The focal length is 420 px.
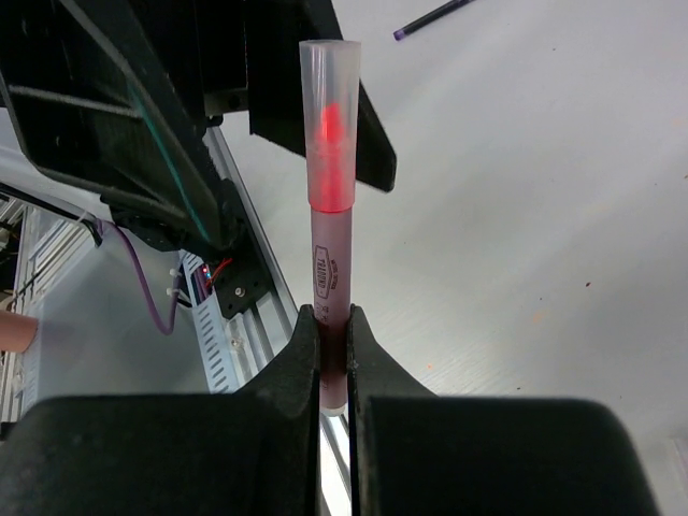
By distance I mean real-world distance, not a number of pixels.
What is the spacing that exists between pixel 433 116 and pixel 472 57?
0.070 meters

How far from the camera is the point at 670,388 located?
0.772 feet

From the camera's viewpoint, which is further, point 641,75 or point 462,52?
point 462,52

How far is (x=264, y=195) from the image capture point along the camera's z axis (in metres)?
0.513

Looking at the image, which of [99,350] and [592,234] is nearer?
[592,234]

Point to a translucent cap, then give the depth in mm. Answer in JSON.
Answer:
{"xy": [329, 75], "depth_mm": 88}

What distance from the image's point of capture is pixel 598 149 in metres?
0.308

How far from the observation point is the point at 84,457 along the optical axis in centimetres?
3.2

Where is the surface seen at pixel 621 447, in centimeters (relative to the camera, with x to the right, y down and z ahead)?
(2.2, 1.5, 3.2)

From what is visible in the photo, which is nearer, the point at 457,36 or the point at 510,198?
the point at 510,198

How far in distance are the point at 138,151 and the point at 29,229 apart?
108.5 cm

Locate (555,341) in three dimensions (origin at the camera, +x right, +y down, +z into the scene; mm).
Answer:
(141, 54, 276)

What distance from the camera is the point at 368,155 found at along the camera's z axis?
0.130 m

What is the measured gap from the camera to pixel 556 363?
0.890ft

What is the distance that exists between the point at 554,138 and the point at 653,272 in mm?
129

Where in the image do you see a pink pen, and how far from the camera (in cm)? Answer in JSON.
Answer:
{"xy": [328, 269], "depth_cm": 11.5}

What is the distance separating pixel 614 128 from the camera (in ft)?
1.009

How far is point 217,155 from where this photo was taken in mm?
612

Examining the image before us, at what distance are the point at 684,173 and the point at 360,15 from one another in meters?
0.428
